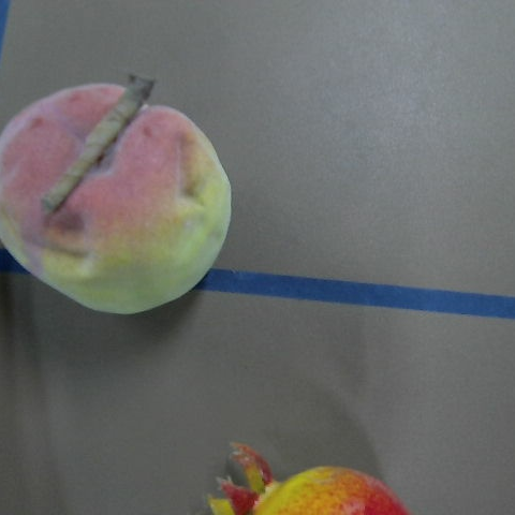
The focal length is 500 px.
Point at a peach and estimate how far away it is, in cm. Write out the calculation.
Position in the image: (137, 233)
Opposite edges: (61, 291), (153, 107)
Size in pixels = √((153 - 61)² + (291 - 107)²) = 206 px
Real size ≈ 6.8 cm
Depth = focal length × real size / size in pixels = 500 × 6.8 / 206 = 16.5 cm
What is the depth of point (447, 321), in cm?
21.9
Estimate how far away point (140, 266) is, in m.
0.157
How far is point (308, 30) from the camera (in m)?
0.237
